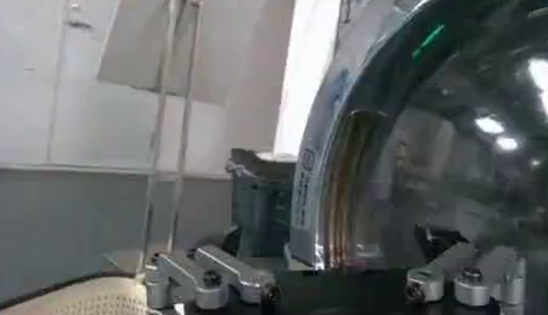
How far is it from the dryer door located at column 332, row 176 over to the spot at pixel column 114, row 38, in m? Answer: 1.14
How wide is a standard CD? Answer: 12 centimetres
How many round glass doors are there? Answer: There is one round glass door.
Is the dryer door located at column 332, row 176 less than 0.8 m away from where the picture was taken? Yes or no? Answer: yes
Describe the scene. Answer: A large round door with a shiny chrome rim and dark glass fills the right side, like the door of a washer or dryer. A dark bin stands behind it, and part of a pale basket with small holes shows at the lower left. Silver and black gripper parts run along the bottom, with white and grey surfaces in the background.
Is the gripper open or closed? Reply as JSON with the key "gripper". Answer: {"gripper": "open"}
